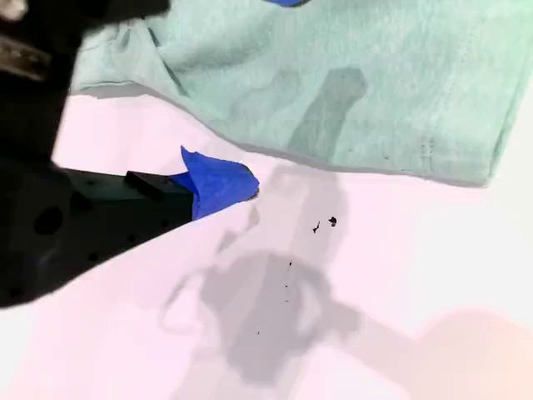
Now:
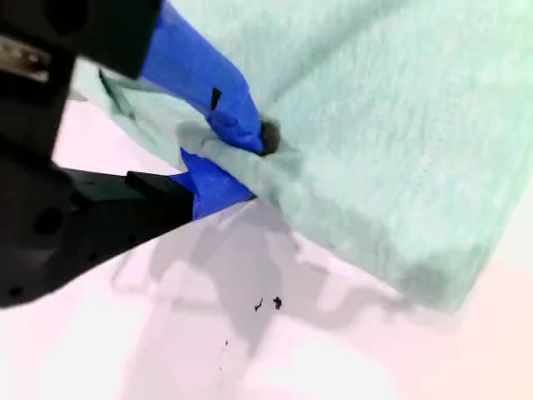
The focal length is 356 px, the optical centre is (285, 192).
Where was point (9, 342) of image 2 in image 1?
[77, 326]
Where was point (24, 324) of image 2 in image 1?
[92, 307]
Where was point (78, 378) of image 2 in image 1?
[152, 339]
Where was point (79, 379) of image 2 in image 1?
[153, 339]
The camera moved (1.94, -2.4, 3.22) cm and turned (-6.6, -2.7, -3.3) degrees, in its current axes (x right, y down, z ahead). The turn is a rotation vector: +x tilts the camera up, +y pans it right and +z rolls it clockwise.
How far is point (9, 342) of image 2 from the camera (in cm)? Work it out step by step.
Same point in image 1: (77, 326)
Lens distortion: too large to triangulate
Estimated depth: about 14.7 cm
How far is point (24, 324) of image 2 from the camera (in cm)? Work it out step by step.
Same point in image 1: (92, 307)
Lens distortion: too large to triangulate
Estimated depth: about 14.5 cm
